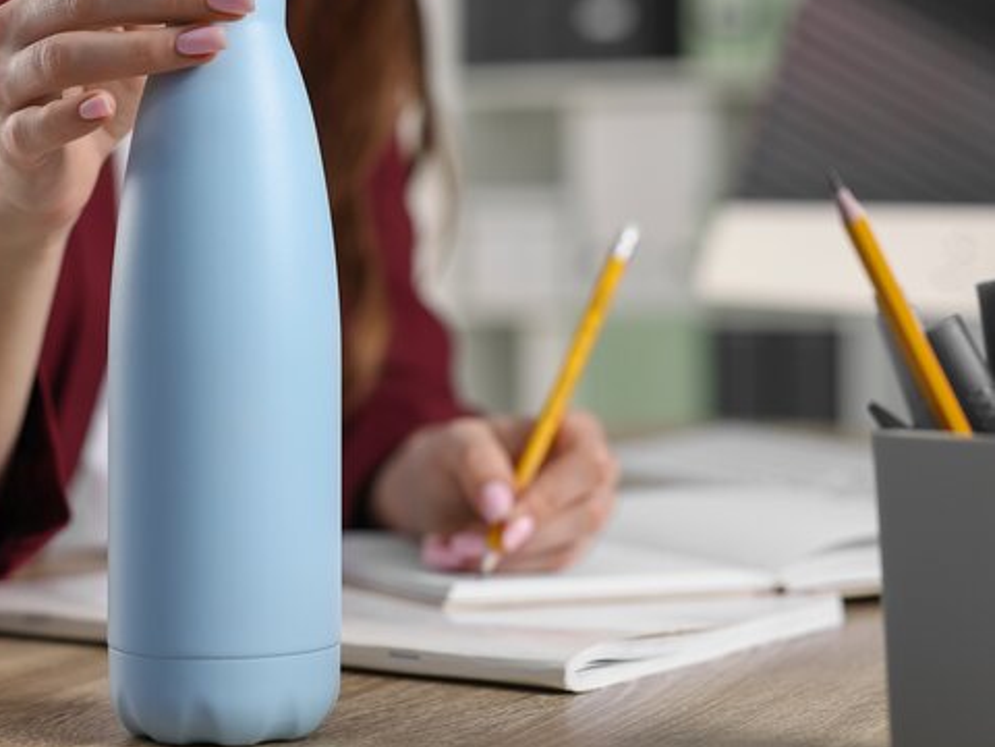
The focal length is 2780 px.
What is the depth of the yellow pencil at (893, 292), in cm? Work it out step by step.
Edge pixels: (832, 180), (957, 435)
Real size across the view ≈ 8.4 cm
Apparent size = √((957 − 832)² + (435 − 180)²) = 284 px
Distance from the camera = focal length × real size ÷ apparent size = 2780 × 8.4 ÷ 284 = 82.2 cm
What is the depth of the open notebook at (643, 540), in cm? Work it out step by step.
Edge pixels: (343, 553), (877, 536)
Real size across the view ≈ 22.0 cm
Apparent size = √((877 − 343)² + (553 − 536)²) = 534 px
Distance from the camera = focal length × real size ÷ apparent size = 2780 × 22.0 ÷ 534 = 114.5 cm
